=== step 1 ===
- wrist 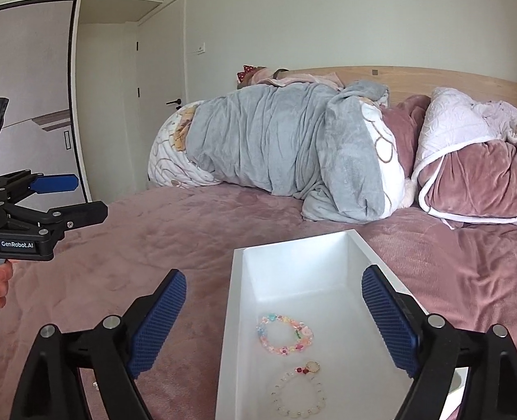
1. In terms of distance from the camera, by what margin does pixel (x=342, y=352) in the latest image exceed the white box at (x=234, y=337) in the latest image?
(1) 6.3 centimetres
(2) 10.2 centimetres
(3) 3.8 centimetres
1
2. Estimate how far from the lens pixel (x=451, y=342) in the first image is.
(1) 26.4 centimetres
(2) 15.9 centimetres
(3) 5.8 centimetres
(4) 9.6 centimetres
3
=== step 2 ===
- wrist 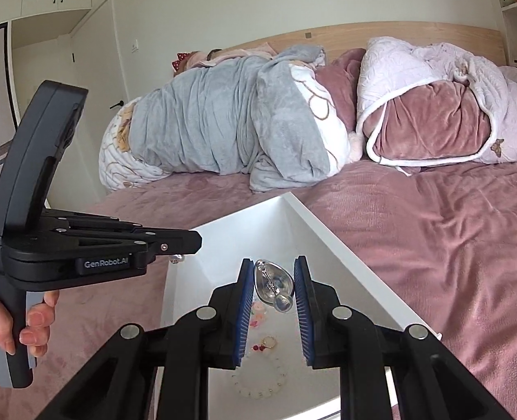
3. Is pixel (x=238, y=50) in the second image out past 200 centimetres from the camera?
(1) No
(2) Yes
1
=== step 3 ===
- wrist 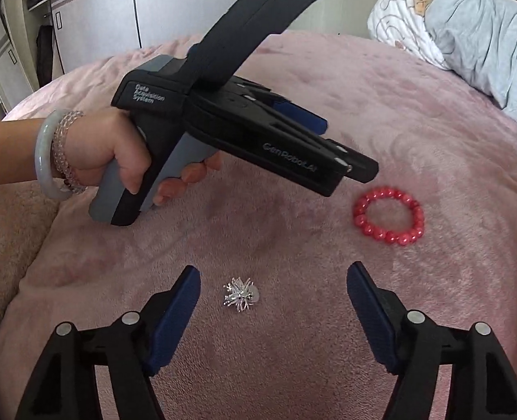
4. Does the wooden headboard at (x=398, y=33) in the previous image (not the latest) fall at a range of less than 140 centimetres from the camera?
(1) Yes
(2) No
1
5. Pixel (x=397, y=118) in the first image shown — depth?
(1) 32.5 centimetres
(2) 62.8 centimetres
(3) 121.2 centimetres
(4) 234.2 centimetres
2
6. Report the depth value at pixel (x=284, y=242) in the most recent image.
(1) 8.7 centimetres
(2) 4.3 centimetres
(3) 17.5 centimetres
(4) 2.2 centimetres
3
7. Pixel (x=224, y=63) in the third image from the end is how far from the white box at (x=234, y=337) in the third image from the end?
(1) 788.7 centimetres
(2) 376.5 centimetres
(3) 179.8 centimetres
3
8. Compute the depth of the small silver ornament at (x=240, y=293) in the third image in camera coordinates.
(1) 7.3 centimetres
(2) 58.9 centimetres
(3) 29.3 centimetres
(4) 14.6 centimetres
4
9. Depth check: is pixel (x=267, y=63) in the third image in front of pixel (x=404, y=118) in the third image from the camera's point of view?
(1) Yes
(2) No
2
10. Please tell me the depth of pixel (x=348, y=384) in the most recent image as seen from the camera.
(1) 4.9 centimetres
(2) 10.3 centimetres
2
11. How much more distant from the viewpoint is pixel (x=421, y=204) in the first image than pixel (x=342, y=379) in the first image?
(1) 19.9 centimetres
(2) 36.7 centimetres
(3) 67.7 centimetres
2
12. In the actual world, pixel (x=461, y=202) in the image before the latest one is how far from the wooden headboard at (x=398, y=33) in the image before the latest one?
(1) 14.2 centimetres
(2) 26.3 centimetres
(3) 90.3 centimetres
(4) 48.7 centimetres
3
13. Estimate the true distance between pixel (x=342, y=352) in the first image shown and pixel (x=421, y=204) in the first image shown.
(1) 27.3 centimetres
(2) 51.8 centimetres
2
